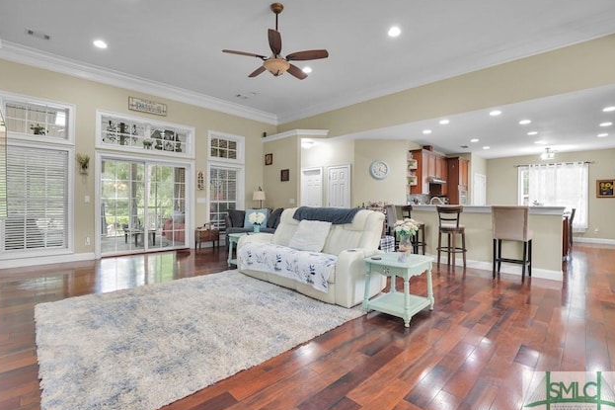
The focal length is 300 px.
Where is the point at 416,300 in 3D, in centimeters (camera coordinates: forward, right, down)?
(299, 110, 97)

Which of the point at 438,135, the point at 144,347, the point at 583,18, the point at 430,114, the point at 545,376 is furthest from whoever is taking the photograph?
the point at 438,135

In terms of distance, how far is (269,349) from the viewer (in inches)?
87.5

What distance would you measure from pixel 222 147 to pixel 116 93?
2.44 metres

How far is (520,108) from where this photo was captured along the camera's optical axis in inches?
190

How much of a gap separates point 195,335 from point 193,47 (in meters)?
4.31

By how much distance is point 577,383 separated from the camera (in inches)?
73.0

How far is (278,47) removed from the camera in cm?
350

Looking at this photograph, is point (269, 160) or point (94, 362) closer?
point (94, 362)

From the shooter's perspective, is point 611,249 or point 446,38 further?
point 611,249

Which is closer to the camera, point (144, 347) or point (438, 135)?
point (144, 347)

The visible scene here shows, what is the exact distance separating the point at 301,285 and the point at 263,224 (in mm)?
3624

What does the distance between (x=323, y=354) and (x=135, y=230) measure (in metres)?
5.47

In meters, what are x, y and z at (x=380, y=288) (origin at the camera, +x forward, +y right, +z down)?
(3.44, 0.85, 0.98)

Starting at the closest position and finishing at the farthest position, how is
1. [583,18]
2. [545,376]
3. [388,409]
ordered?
1. [388,409]
2. [545,376]
3. [583,18]

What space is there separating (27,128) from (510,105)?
7.99 meters

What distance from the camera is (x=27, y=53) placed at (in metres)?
4.83

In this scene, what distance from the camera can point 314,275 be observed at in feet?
10.4

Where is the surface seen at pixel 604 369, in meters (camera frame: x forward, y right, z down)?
(2.00, 2.01, 1.11)

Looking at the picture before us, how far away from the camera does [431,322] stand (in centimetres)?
276

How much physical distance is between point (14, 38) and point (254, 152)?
4773 millimetres

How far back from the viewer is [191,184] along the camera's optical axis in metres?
6.83

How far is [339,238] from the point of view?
3673 millimetres
